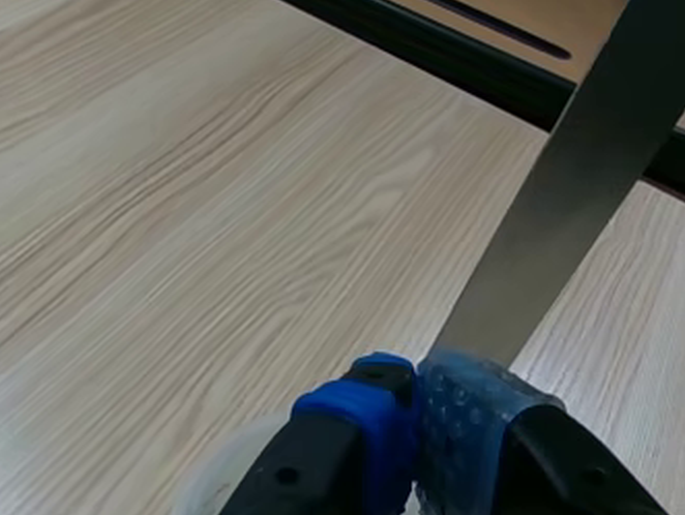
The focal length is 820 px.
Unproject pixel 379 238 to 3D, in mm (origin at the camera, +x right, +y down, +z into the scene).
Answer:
(20, -9, 435)

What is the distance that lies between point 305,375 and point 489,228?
0.530 ft

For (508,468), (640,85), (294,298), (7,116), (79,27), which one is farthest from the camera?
(79,27)

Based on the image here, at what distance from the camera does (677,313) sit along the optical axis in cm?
44.8

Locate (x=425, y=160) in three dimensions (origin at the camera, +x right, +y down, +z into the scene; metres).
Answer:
(0.050, -0.057, 0.499)

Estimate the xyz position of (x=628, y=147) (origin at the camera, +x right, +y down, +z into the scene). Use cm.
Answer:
(4.7, -1.8, 13.6)

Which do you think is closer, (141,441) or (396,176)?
(141,441)

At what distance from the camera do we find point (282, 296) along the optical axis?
0.387 meters

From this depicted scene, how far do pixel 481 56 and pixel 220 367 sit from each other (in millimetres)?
346

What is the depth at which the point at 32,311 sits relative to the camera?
346 mm

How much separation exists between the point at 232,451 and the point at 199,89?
32.0cm

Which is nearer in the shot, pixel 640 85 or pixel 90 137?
pixel 640 85

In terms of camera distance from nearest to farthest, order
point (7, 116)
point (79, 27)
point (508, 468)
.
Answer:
point (508, 468) → point (7, 116) → point (79, 27)

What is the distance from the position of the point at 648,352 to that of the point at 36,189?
319 mm

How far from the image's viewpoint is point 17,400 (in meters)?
0.311

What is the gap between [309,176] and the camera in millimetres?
460

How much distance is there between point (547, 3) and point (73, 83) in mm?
409

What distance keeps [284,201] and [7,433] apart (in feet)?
0.635

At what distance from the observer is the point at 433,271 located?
42.4cm

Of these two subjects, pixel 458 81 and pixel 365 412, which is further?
pixel 458 81

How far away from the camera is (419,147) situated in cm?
50.6

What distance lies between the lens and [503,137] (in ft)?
1.763

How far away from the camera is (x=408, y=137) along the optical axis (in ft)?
1.679
